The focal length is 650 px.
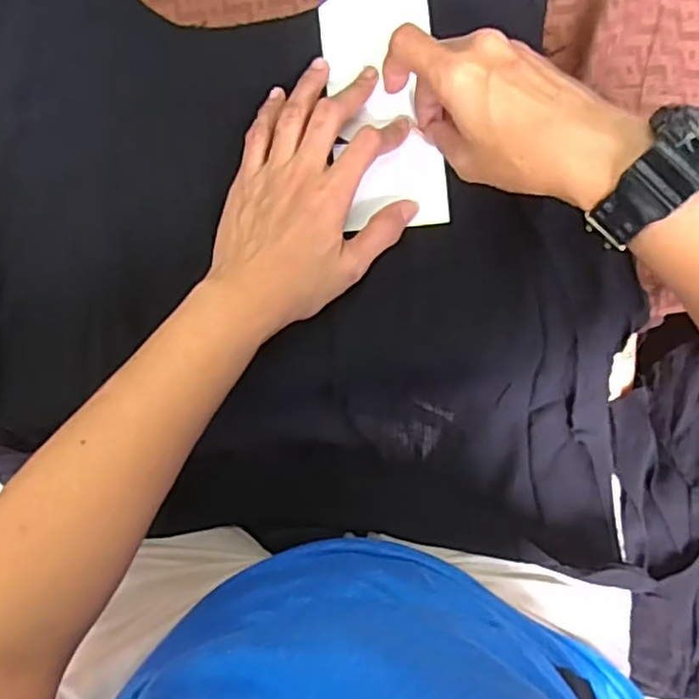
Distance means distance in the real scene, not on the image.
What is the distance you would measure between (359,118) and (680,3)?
0.744 ft

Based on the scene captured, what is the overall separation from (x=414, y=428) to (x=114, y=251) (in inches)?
10.11

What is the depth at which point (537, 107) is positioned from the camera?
1.069 feet

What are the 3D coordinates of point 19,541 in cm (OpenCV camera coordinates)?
(-14.5, 8.4, 28.3)

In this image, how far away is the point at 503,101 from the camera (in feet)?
1.088

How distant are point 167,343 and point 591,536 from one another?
34.6 cm

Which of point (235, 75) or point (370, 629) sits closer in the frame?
point (370, 629)

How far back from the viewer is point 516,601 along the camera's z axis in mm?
472

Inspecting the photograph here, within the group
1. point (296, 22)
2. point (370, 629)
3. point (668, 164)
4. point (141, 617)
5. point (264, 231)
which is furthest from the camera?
point (141, 617)

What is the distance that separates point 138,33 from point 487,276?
0.279 m

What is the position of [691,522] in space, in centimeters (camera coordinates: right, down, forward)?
(26.6, 13.5, 51.8)

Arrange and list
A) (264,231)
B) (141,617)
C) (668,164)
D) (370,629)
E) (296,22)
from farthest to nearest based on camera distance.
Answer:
(141,617) → (296,22) → (264,231) → (370,629) → (668,164)

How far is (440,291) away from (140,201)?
202 mm

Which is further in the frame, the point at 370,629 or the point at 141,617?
the point at 141,617

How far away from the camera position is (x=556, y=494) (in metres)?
0.495

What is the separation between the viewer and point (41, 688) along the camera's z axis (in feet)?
0.936

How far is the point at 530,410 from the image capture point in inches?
19.33

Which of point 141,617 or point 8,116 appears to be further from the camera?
point 141,617

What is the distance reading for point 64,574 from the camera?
0.957 ft

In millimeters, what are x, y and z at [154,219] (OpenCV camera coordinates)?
(-126, -84, 417)

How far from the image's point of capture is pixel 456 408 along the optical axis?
0.495 meters

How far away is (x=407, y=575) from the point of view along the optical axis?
0.442 metres

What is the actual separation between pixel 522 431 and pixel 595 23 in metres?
0.282
